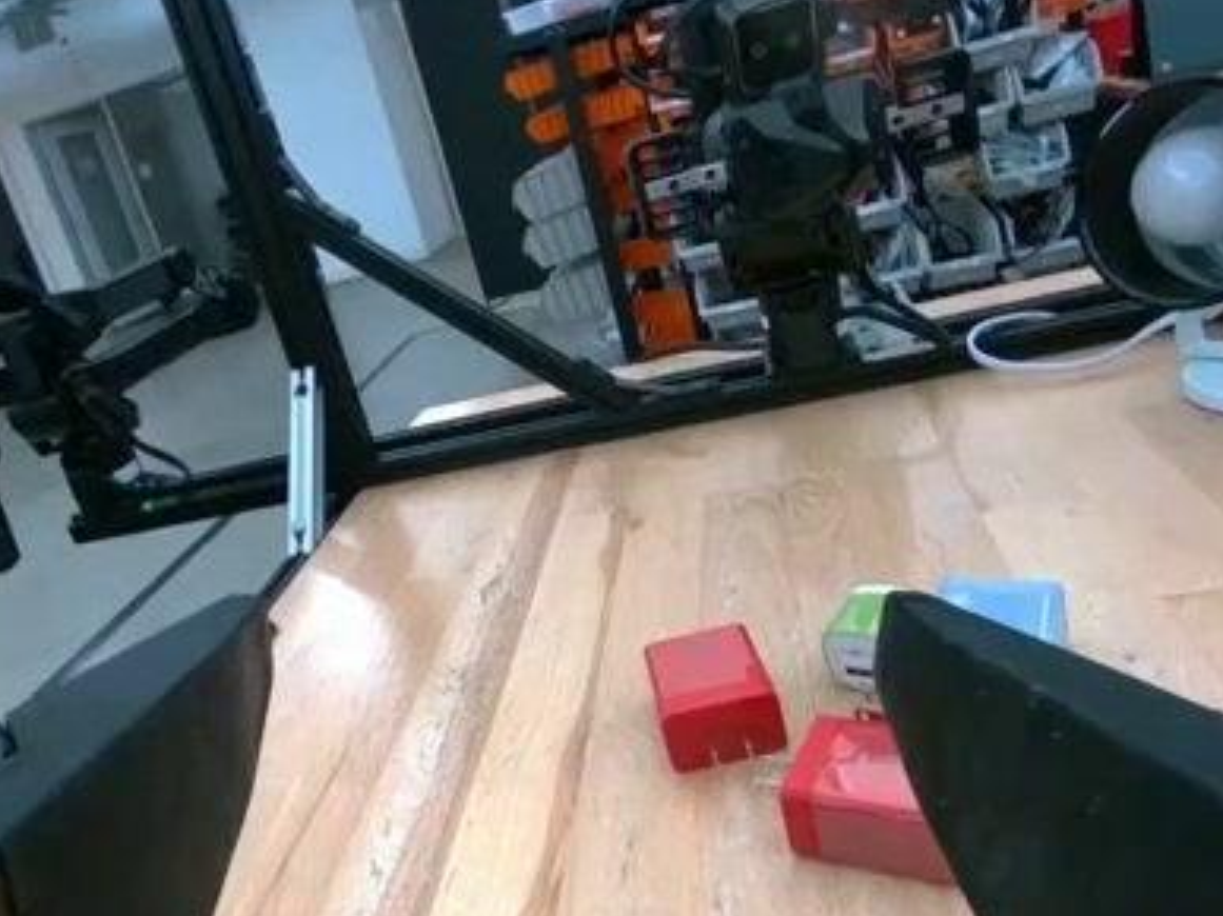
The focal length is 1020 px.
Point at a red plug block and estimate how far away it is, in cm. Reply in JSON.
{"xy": [709, 680], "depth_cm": 39.5}
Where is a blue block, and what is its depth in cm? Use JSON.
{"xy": [1041, 601], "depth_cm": 37.8}
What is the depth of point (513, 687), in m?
0.481
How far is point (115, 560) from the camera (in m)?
3.261
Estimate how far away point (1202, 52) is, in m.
1.805
